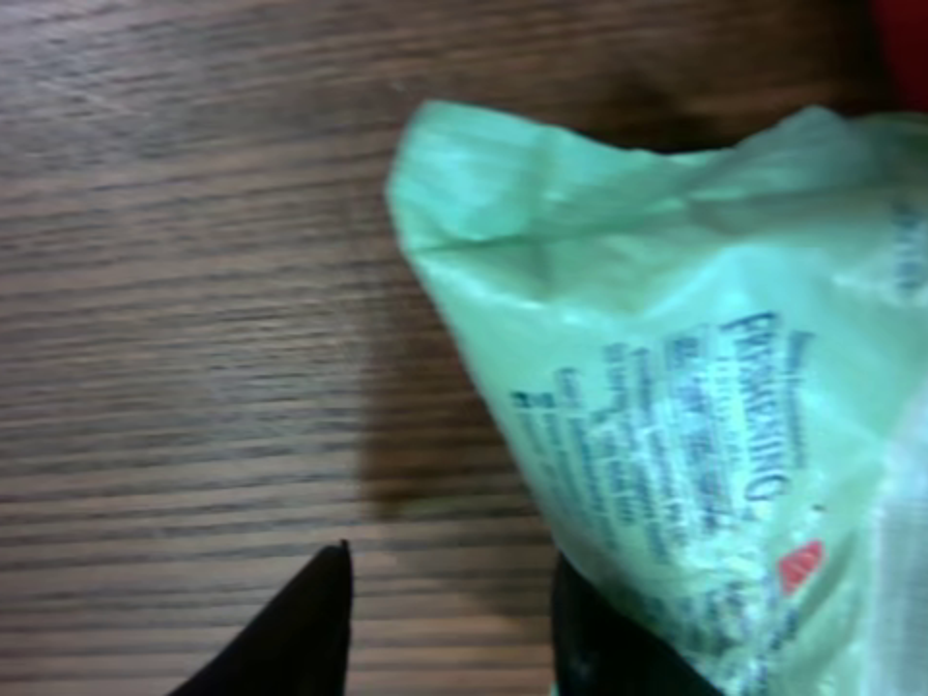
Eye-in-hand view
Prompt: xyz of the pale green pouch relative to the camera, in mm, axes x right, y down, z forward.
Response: [29, -2, 59]

